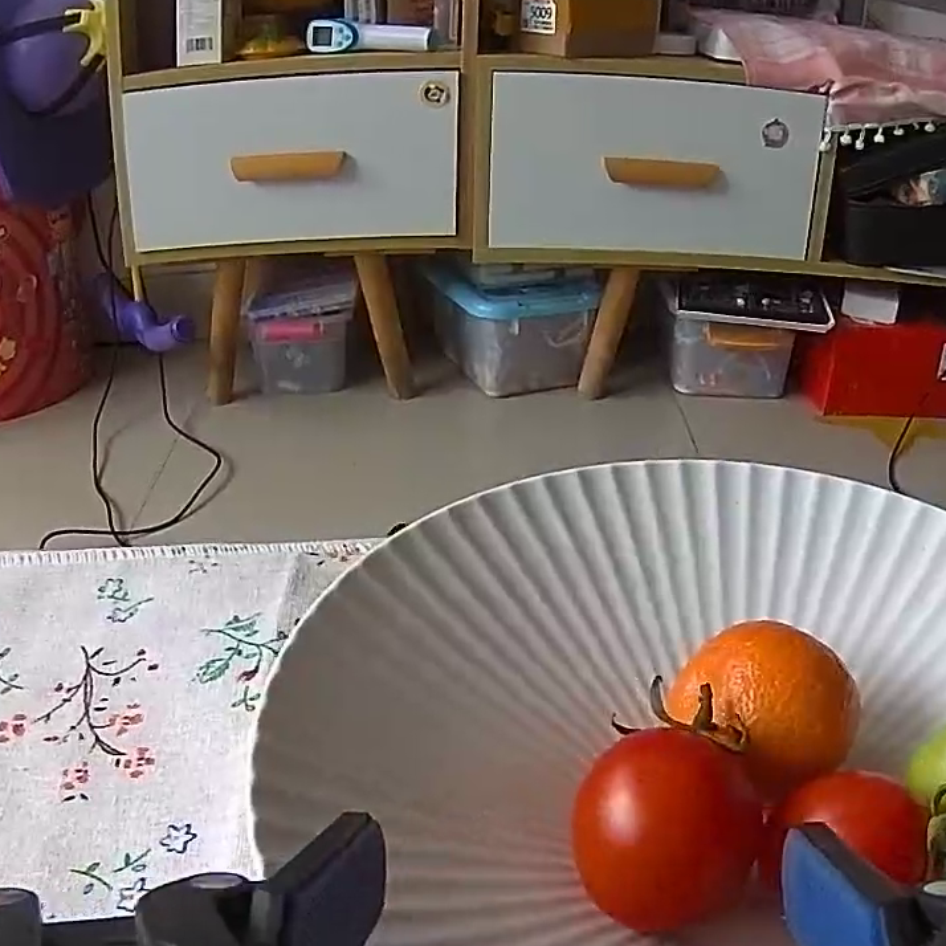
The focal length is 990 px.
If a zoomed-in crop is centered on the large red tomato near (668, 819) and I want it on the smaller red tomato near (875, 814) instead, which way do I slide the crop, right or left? right
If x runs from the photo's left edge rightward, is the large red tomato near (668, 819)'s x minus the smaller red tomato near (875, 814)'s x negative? yes
